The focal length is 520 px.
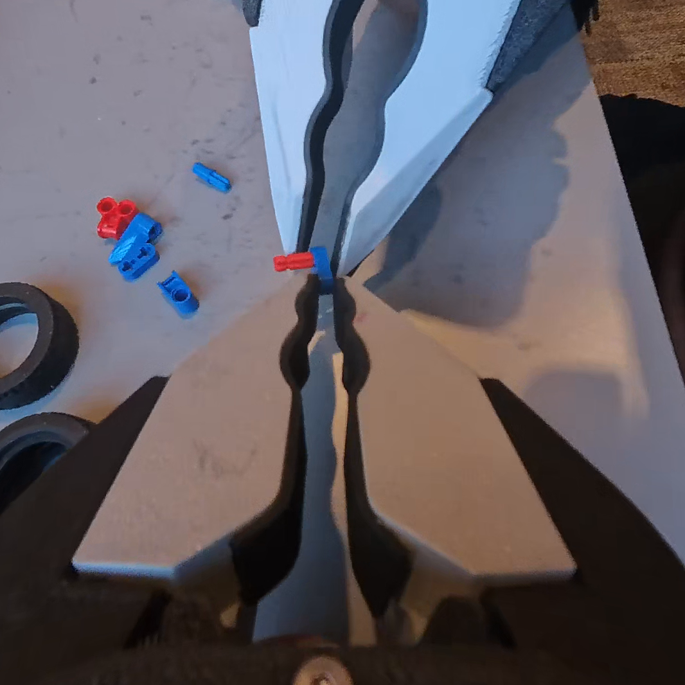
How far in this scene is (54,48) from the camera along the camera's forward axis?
237 millimetres

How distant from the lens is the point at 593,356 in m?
0.17

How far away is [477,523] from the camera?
7.1 centimetres

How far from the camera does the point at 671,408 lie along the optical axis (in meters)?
0.16

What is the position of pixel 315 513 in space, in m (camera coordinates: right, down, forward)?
(-0.008, 0.050, 0.154)

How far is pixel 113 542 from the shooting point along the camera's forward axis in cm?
6.7

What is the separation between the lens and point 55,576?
63 mm

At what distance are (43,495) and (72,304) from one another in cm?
13.2

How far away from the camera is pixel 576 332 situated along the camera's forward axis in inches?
6.64

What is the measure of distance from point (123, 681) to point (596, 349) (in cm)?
15.7

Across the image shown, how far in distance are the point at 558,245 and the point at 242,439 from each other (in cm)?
14.2

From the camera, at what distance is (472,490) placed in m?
0.07

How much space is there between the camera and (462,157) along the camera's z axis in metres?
0.20

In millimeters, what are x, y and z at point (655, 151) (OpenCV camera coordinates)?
(177, -109, 297)

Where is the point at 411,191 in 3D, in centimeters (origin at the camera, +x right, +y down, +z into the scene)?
(1.9, -4.1, 14.1)
